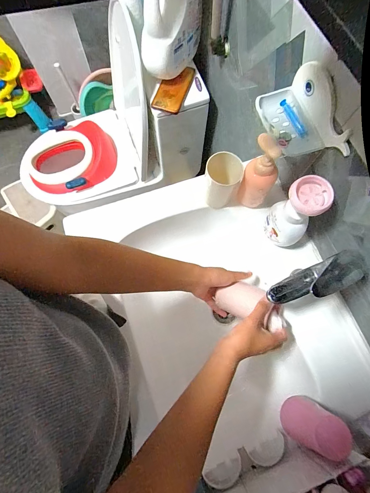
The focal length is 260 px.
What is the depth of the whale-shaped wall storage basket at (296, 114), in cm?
40.6
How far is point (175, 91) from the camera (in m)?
0.685
